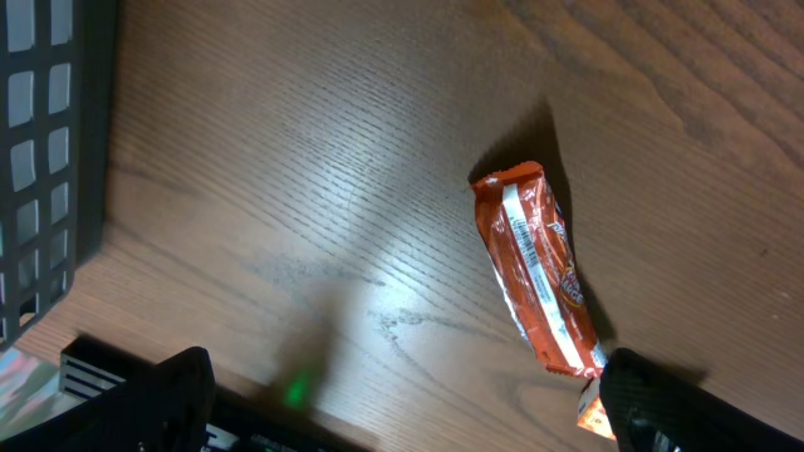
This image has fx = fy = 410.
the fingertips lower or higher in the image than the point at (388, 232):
lower
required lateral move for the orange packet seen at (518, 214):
right
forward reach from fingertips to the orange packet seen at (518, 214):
5.6 in
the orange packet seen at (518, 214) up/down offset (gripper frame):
down: 1.0 in
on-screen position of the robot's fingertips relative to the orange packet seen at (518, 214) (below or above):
below
